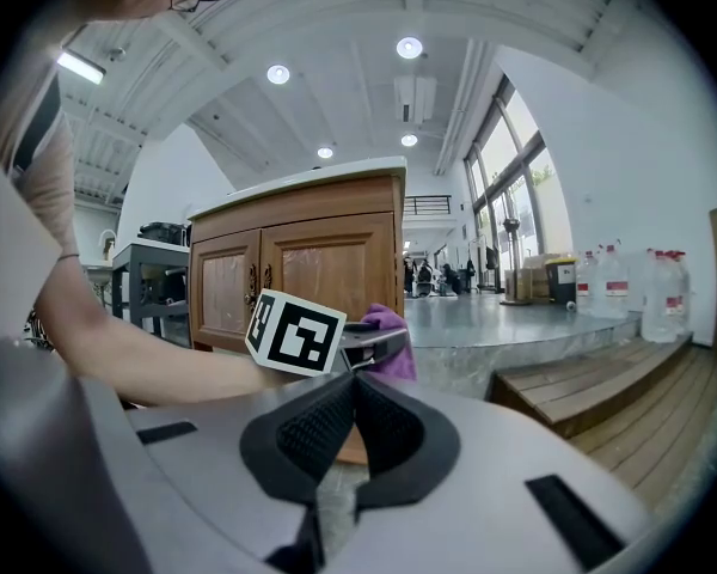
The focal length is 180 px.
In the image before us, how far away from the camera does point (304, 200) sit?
1.085 ft

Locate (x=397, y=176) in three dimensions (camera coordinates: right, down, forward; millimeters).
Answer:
(72, -202, 295)

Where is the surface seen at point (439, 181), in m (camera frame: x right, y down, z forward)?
(2.959, -3.858, 5.713)

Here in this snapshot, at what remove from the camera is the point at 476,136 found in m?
3.680

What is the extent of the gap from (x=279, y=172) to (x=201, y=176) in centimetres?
428.6

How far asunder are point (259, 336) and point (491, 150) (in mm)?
5679

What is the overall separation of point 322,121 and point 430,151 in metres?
3.853

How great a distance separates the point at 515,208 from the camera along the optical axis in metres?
2.853

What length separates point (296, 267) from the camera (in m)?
0.340

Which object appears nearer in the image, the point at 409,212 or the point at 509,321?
the point at 509,321

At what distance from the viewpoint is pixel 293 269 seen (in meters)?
0.342

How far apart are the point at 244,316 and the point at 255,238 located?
0.177 meters

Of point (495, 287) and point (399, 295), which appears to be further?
point (495, 287)

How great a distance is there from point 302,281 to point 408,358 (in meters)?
0.231

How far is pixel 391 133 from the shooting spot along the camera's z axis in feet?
15.755

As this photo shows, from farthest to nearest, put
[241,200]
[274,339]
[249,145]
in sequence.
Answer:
[249,145]
[241,200]
[274,339]

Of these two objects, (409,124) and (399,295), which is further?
(409,124)

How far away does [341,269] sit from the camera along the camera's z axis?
1.062 feet

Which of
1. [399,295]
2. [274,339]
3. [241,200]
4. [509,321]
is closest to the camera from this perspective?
[274,339]

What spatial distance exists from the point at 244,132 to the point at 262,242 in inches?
291.62

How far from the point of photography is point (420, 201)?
592.8 centimetres

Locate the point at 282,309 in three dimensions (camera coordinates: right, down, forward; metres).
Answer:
(-0.063, 0.019, 0.143)

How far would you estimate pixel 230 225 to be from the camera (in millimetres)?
370
